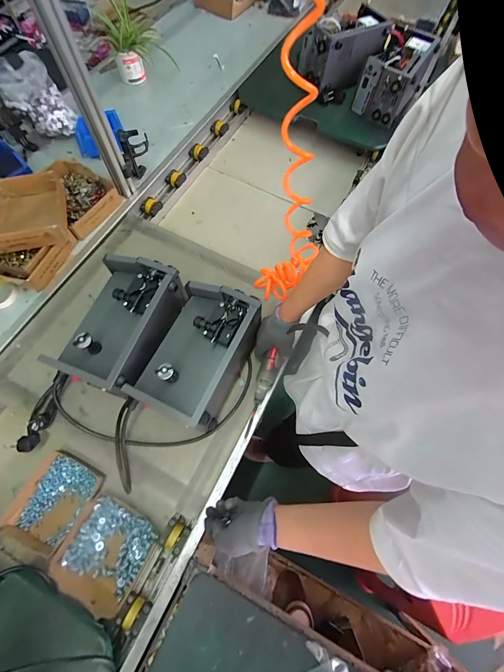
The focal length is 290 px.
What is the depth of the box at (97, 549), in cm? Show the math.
Edges: (135, 510), (77, 599)
True size ≈ 22.6 cm
Size in pixels = √((135 - 77)² + (599 - 510)²) = 106 px
Depth = focal length × true size / size in pixels = 290 × 22.6 / 106 = 61.8 cm
